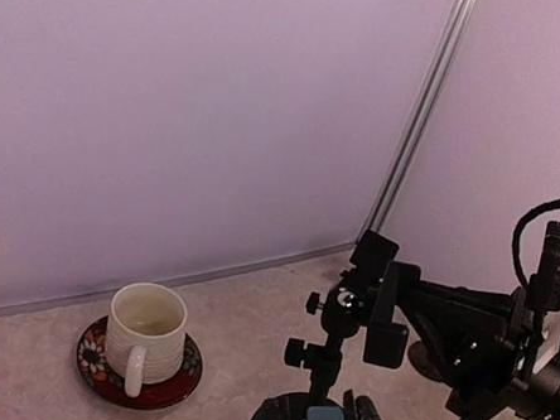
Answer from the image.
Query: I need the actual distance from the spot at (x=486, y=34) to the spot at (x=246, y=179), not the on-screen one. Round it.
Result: 0.53 m
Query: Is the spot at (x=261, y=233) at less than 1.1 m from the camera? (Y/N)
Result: Y
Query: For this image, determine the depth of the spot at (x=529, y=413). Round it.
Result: 0.25 m
